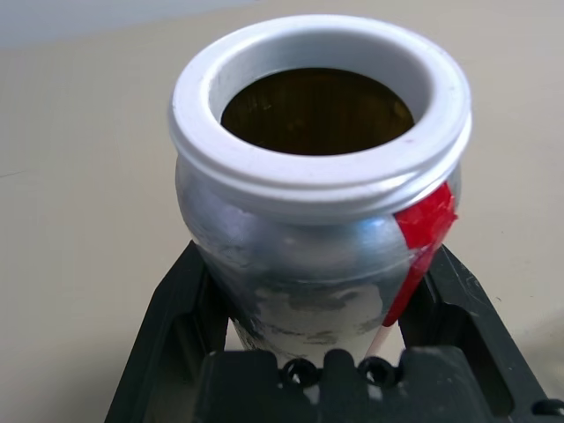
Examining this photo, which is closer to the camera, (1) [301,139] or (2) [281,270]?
(2) [281,270]

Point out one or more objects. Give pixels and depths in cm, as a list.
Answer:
- bottle [307,239]: 5.8 cm

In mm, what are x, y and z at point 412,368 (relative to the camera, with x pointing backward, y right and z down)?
(-61, 23, 28)

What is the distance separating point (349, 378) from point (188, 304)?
3.8 cm

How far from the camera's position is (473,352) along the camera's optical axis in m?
0.071

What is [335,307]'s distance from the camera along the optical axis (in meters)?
0.070

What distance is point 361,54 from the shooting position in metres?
0.073

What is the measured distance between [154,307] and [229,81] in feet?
0.171

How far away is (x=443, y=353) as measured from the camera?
0.210ft

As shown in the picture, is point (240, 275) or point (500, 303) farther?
point (500, 303)

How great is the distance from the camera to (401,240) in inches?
2.37

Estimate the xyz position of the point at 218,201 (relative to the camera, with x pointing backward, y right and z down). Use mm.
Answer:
(-61, -11, -2)

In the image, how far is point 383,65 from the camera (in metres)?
0.072

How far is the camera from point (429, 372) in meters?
0.061

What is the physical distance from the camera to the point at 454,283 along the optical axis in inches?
3.12

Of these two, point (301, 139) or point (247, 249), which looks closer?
point (247, 249)

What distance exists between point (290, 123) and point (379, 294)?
0.048 meters

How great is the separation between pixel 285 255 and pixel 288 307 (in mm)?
17
